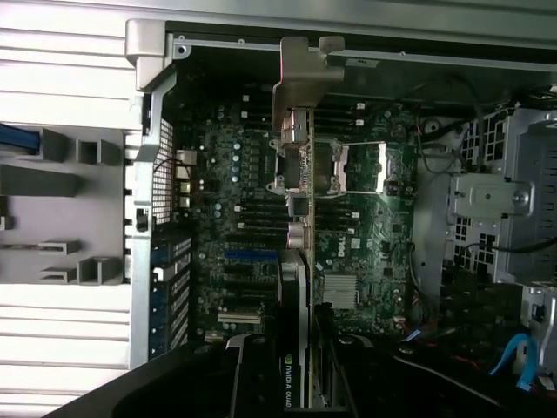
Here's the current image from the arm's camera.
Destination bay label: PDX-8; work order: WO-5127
[request] distance camera point (60, 345)
Answer in centimetres. Round it. Answer in JSON.
[reply] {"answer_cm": 46}
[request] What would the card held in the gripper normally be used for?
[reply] processing graphics
[request] What's the camera's distance to the silvery bracket at (299, 74) in centimetres? Round it. Answer in JSON.
[reply] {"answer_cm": 13}
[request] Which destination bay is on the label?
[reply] The destination bay is PDX-8.
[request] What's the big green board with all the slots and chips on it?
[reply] a computer motherboard
[request] what is distance between point (503, 209) and the silvery bracket at (299, 74)
Answer in centimetres. Round it. Answer in JSON.
[reply] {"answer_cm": 35}
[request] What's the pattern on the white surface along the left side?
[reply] parallel horizontal grooves
[request] Where along the depth axis is point (503, 209), counting from the camera in centimetres? Round it. Answer in JSON.
[reply] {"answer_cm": 37}
